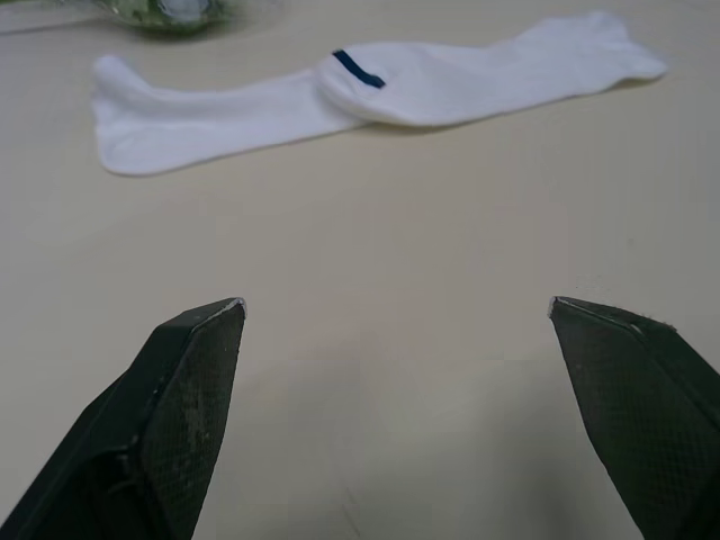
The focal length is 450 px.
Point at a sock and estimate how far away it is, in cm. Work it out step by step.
Pixel: (153, 129)
Opposite edges: (96, 118), (665, 66)
Size in the image = √((665 - 96)² + (118 - 66)²) = 571 px
Physical size ≈ 36.1 cm
Depth = focal length × physical size / size in the image = 450 × 36.1 / 571 = 28.5 cm
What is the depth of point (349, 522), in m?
0.101
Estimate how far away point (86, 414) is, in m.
0.060
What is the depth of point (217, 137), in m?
0.254
